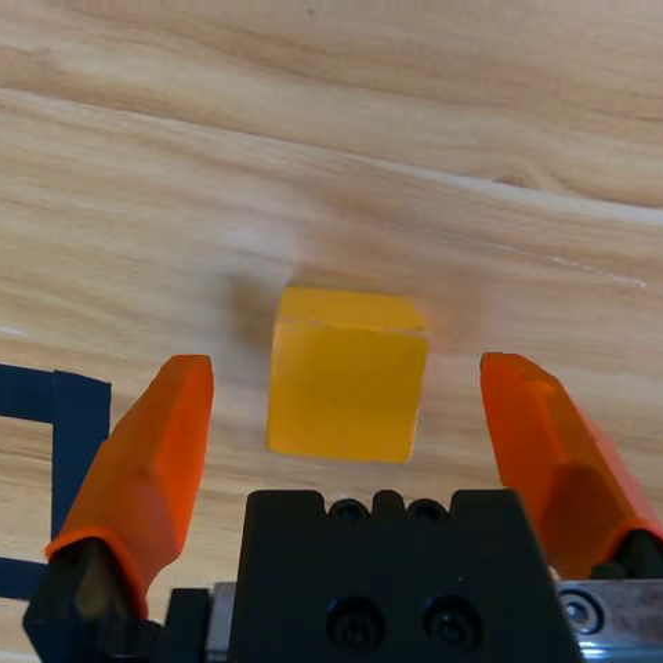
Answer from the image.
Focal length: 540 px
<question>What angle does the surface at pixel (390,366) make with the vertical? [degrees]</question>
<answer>84°</answer>
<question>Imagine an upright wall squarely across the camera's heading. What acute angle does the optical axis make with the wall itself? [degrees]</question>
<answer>17°</answer>
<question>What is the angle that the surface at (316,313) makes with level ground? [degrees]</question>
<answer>88°</answer>
